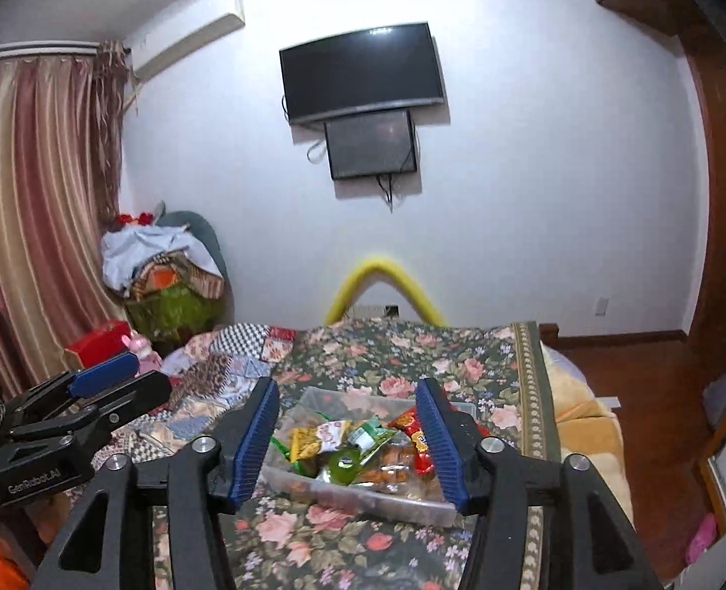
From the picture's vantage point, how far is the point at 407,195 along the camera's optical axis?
139.6cm

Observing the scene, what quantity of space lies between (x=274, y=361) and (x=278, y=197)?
0.901m

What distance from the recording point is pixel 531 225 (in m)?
1.313

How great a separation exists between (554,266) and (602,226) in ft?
1.204

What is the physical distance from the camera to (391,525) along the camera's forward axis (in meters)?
0.298

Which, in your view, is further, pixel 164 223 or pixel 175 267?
pixel 164 223

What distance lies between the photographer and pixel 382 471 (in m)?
0.302

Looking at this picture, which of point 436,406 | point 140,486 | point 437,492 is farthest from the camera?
point 437,492

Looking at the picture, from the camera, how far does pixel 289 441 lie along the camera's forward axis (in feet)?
1.234

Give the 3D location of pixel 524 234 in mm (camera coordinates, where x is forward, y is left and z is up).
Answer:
(1338, -786, 300)

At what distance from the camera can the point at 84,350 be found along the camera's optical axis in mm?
764

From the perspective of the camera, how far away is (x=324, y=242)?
61.59 inches

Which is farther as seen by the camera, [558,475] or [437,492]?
[437,492]

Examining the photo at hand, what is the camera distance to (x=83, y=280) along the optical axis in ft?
4.036

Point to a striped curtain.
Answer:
[29,203]

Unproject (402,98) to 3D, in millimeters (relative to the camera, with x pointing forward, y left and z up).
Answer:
(1157, -183, 863)

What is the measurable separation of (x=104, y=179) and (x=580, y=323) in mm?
3034

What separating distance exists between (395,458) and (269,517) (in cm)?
20.0
